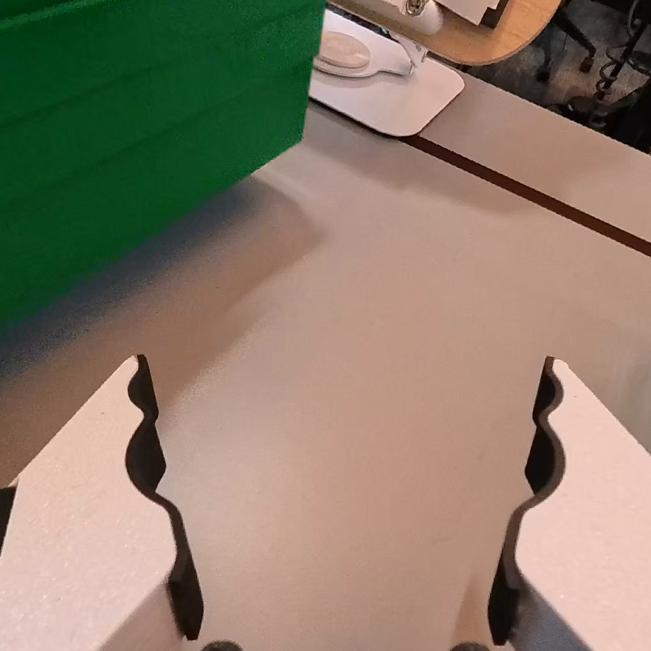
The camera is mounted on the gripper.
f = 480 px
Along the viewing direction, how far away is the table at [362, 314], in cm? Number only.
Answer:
29.2
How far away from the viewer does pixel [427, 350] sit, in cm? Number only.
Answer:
28.2
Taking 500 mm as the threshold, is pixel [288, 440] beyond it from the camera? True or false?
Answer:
False.
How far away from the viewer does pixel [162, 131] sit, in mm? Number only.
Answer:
227
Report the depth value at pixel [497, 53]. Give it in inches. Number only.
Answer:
13.1
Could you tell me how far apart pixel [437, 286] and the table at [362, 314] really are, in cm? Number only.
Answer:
6.1
